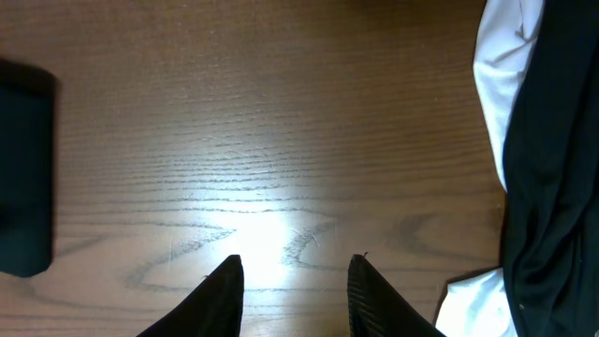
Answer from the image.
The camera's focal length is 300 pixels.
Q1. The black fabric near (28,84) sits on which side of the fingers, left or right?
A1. left

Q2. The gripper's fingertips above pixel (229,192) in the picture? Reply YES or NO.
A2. NO

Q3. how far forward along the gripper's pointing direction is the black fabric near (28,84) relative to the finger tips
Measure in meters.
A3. 0.139m

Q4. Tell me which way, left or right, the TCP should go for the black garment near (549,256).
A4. right

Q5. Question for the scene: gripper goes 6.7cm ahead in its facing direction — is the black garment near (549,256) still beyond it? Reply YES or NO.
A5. YES

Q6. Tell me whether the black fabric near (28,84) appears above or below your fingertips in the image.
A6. above

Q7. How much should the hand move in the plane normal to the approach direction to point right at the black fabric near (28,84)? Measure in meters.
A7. 0.185m to the left; 0.037m up

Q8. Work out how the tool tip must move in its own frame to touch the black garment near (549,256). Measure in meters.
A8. 0.204m to the right; 0.096m down; 0.121m forward

